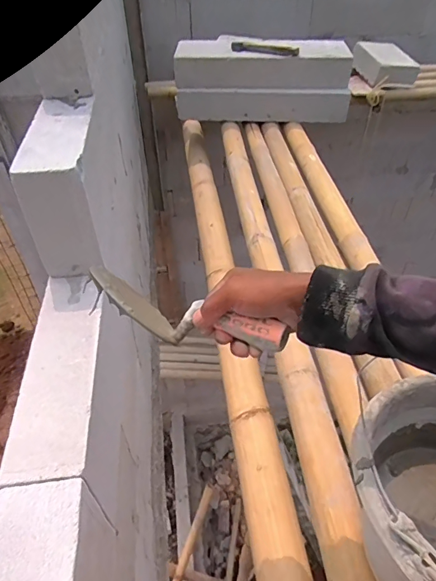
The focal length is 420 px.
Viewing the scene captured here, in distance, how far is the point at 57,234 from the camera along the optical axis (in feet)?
2.167

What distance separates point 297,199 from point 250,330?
2.653ft

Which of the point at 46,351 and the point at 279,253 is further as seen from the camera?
the point at 279,253

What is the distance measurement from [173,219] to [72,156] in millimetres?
2221

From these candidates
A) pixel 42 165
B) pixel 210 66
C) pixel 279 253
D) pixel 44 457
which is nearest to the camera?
pixel 44 457

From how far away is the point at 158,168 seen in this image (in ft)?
8.084

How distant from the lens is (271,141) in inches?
55.22

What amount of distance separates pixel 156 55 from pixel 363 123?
1.070 m

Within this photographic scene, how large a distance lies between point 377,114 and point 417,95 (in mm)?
198

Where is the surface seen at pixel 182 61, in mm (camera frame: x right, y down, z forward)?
(-116, -753, 1367)

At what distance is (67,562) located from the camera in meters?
0.416

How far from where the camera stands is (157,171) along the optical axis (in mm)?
2476

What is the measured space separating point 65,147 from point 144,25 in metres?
1.654

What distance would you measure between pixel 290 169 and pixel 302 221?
252 millimetres

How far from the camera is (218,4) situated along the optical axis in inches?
75.44

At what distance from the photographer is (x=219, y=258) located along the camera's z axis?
112.0cm

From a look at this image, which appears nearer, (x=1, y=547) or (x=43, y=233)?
(x=1, y=547)

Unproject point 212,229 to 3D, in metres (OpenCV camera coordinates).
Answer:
(-0.017, -0.177, 1.220)

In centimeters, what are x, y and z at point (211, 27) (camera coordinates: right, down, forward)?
(-3.3, -125.0, 198.0)

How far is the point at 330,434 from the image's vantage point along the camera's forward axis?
0.662m

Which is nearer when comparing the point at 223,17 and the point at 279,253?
the point at 279,253

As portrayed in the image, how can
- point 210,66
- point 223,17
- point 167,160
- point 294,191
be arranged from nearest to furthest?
point 294,191 → point 210,66 → point 223,17 → point 167,160

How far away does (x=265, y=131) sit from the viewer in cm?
146.1
